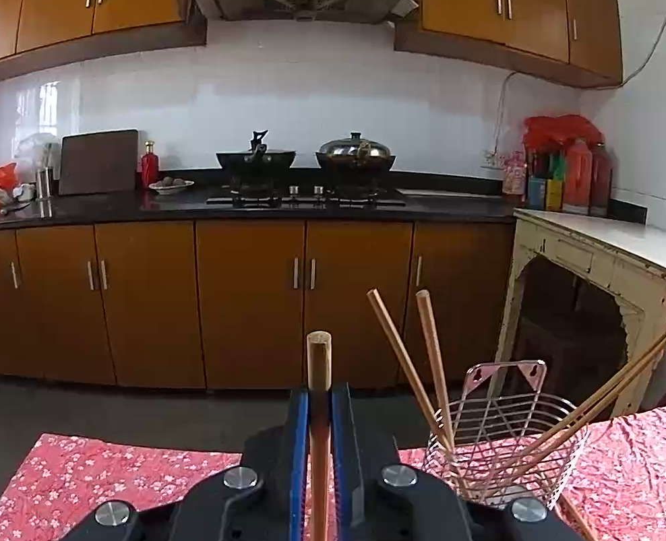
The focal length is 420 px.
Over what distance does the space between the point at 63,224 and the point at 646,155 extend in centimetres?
241.9

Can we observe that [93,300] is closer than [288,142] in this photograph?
Yes

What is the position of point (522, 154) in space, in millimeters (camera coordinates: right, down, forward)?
(938, -583, 1864)

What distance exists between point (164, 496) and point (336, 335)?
115.5cm

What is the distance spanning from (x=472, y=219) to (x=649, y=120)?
108.4cm

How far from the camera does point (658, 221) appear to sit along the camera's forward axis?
4.659ft

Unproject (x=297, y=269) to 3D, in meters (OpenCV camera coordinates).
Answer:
(-0.119, -0.005, 1.396)

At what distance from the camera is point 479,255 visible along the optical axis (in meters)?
1.462

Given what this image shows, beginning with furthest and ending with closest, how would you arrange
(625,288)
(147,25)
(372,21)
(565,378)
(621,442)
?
(372,21) > (147,25) > (565,378) > (625,288) > (621,442)

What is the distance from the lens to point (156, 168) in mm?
1697

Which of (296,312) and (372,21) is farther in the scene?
(372,21)

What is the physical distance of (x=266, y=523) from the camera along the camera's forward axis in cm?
6.4

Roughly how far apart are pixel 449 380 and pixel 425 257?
55.4 centimetres

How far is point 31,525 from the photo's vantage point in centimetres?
26.3

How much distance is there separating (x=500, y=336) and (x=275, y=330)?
33.70 inches

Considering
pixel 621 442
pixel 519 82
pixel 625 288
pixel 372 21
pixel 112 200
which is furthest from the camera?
pixel 519 82

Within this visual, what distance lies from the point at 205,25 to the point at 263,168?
78.9 cm

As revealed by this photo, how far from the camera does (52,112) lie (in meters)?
1.605

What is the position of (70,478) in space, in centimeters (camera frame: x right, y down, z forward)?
(-28.1, 21.9, 33.9)

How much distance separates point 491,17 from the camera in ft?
4.555

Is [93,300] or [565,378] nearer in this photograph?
[565,378]

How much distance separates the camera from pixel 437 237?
142.3 cm

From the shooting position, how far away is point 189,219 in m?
1.302
